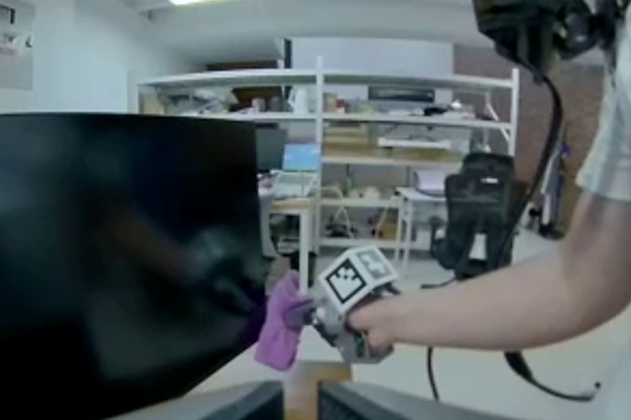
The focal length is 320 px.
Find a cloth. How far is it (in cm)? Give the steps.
Pixel: (278, 345)
Endpoints: (273, 366), (296, 274)
Size in pixels = sqrt((296 - 273)^2 + (366 - 274)^2) = 95 px
Real size ≈ 16.6 cm
Distance from the camera = focal length * real size / size in pixels = 320 * 16.6 / 95 = 55.9 cm
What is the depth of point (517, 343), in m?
0.314
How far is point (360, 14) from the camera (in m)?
2.864
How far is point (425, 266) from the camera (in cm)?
276.8
